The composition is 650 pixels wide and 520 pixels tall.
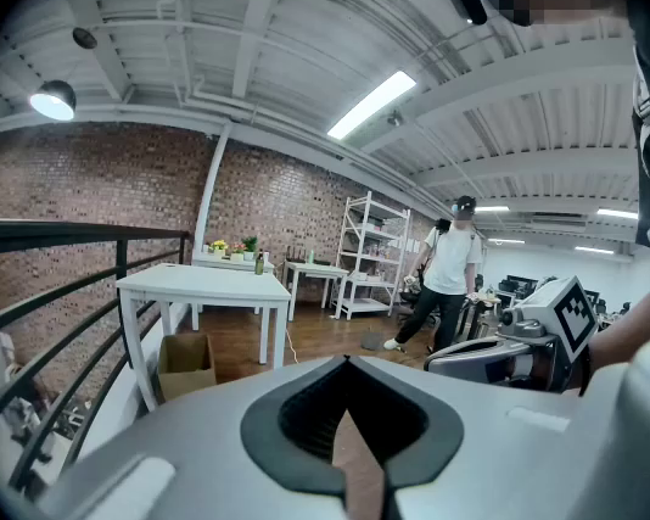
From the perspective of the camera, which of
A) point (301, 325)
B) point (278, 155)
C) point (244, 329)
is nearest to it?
point (244, 329)

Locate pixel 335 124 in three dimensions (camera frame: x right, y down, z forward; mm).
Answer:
(89, -1560, 1876)

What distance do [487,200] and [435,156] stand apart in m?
2.060

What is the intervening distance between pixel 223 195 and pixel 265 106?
53.35 inches

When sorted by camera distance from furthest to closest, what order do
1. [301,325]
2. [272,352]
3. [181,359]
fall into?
[301,325], [272,352], [181,359]

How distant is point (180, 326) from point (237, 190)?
1850mm

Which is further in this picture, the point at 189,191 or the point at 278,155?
the point at 278,155

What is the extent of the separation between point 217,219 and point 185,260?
70.5 centimetres

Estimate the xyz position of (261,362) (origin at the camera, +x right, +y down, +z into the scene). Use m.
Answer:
(-0.530, 0.815, 1.337)

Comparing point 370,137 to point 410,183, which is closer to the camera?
point 370,137

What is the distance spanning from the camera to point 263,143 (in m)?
2.464

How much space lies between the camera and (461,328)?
8.663 ft

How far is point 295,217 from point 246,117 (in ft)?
5.134

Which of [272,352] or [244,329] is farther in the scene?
[244,329]

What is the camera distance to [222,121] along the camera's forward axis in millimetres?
2063

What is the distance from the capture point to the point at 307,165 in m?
2.867

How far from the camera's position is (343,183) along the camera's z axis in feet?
10.605

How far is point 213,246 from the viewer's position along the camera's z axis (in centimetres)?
188.4

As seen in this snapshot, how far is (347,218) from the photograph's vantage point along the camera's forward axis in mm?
3269

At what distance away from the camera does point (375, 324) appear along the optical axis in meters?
2.703

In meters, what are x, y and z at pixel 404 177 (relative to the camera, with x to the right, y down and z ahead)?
(1.509, -1.630, 3.223)

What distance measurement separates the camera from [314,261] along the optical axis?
3.029 metres

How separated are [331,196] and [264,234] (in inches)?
51.89
